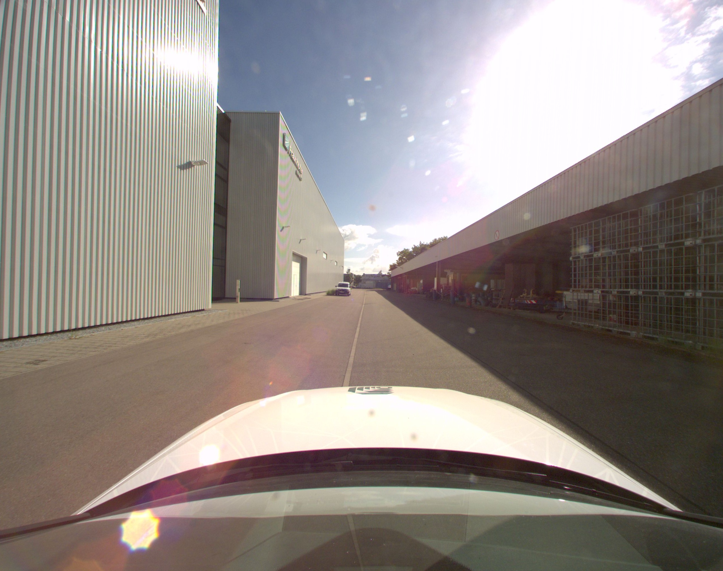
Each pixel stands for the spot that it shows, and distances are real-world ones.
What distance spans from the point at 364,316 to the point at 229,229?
46.3ft

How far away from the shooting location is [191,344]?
239 inches

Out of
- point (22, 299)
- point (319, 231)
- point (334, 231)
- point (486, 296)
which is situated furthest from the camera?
point (334, 231)

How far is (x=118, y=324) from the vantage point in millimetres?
7832

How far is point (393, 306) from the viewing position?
62.7 feet

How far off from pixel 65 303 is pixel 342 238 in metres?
70.0

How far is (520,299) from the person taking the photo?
46.7ft

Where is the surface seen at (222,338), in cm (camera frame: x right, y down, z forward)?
(-367, 138, 687)

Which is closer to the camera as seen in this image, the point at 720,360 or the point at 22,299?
the point at 720,360

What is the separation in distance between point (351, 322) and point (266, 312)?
455cm

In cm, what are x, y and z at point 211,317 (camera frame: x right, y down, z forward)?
(-594, 127, 1035)

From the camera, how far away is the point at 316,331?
846 centimetres

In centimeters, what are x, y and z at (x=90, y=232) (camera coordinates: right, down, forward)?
(-704, -129, 690)

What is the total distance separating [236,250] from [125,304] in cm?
1357

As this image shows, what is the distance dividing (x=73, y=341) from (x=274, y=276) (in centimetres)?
1506

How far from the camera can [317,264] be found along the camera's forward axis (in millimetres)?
37641

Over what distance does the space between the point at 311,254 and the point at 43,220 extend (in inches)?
1096

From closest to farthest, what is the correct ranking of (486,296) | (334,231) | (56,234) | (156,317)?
(56,234) → (156,317) → (486,296) → (334,231)

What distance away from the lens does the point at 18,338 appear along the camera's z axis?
5.57m

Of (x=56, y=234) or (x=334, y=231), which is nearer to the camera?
(x=56, y=234)

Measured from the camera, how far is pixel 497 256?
31748mm

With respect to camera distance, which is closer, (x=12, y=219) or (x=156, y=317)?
(x=12, y=219)

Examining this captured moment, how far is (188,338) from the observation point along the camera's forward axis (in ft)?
22.1
